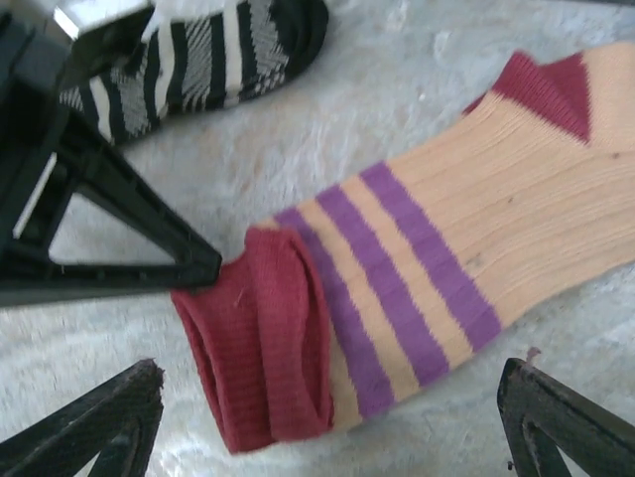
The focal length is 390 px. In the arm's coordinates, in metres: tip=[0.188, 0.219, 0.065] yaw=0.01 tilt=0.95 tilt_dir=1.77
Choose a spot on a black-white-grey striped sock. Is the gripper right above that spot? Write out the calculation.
Black-white-grey striped sock: pixel (198, 55)
Going straight down, the gripper lands at: (365, 398)
Offset right in the image ~ -0.096 m
Offset up in the image ~ 0.204 m
Image right, in the arm's axes = (cos(yaw), sin(yaw)) = (cos(0.01), sin(0.01)) = (1.000, 0.010)
Image up, in the arm's axes = (-sin(yaw), cos(yaw)) = (-0.010, 1.000)
Move = offset right * image right + offset up * image up = -0.096 * (1.000, 0.010) + 0.204 * (-0.010, 1.000) = (-0.098, 0.203) m
Target = tip + move = (0.188, 0.219) + (-0.098, 0.203) = (0.090, 0.422) m
Distance to move = sqrt((-0.098)**2 + 0.203**2) = 0.225 m
Lined up (within 0.02 m)? 0.225 >= 0.02, so no
